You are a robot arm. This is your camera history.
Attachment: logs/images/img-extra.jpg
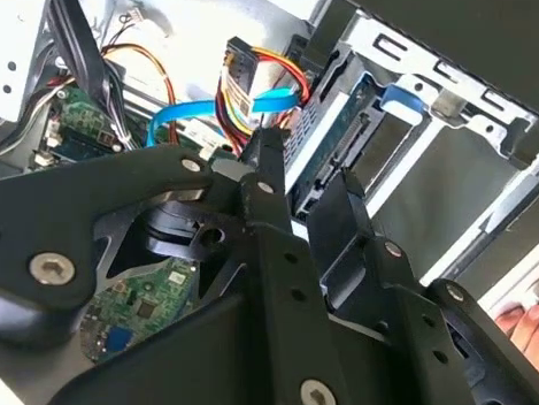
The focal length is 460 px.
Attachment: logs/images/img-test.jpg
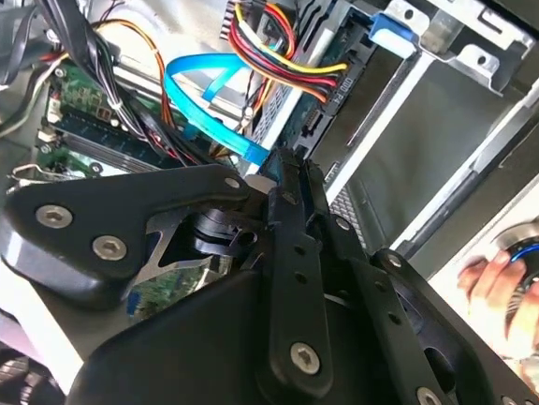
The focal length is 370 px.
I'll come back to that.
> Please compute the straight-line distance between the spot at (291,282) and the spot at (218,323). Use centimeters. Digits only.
1.8
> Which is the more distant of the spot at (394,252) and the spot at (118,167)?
spot at (118,167)
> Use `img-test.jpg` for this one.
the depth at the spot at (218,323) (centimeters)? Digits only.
7.0
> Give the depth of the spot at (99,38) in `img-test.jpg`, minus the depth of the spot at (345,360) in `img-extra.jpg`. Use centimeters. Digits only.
13.6
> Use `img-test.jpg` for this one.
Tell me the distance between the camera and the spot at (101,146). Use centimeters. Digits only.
28.9
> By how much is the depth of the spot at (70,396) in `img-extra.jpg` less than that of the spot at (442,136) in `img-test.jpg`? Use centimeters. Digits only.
16.1
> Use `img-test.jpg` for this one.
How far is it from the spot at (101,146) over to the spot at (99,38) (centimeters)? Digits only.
9.5
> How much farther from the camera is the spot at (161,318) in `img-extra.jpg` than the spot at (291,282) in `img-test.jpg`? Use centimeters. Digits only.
37.1
